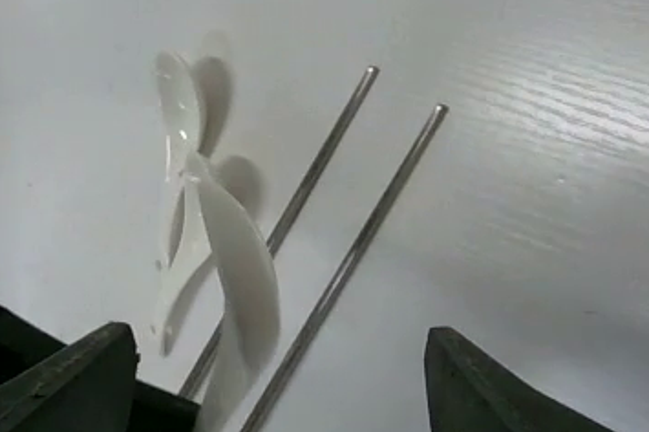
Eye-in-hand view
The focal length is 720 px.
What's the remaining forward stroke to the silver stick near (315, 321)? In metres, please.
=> 0.105 m or so.
